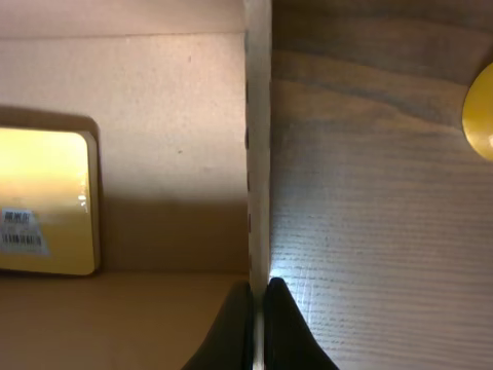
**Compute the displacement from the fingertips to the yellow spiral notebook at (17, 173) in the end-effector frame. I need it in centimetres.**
Left 12 cm; up 1 cm; forward 8 cm.

